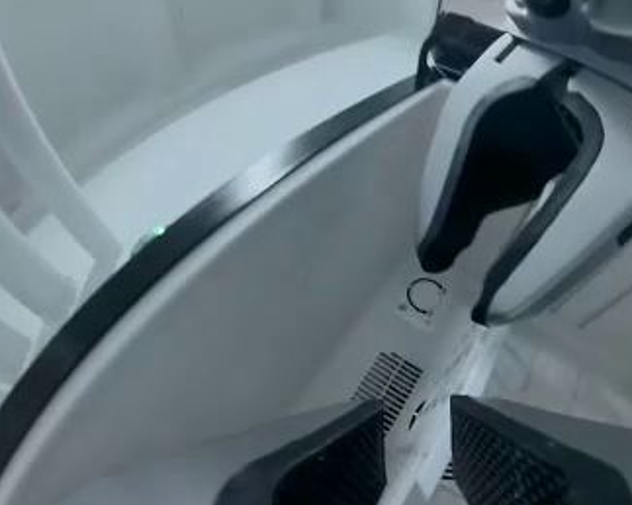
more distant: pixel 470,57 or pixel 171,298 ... pixel 470,57
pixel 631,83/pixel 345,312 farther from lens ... pixel 345,312
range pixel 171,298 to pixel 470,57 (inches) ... 10
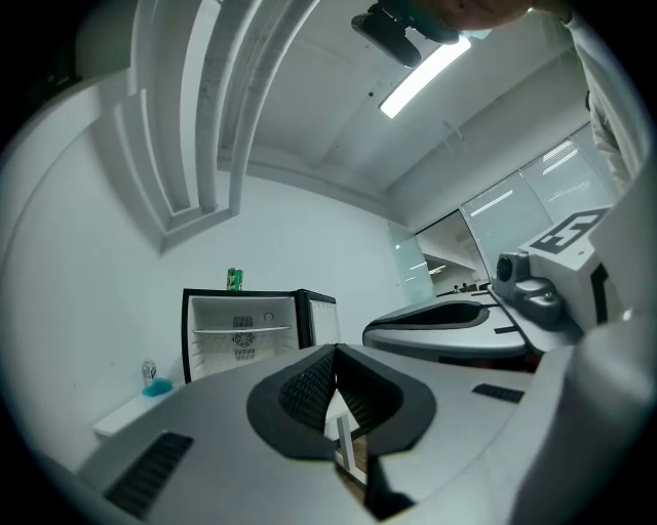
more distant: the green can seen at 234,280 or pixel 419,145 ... pixel 419,145
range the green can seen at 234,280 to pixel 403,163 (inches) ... 123
